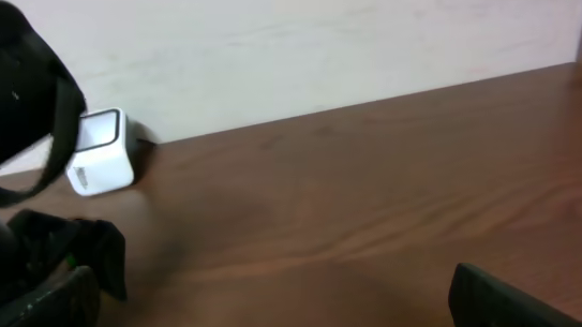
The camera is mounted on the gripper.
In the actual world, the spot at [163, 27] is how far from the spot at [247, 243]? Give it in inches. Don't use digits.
Fourteen inches.
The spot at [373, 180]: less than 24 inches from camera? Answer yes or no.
Yes.
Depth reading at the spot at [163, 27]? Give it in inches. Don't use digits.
Twenty inches.
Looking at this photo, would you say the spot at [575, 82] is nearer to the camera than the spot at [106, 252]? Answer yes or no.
No.
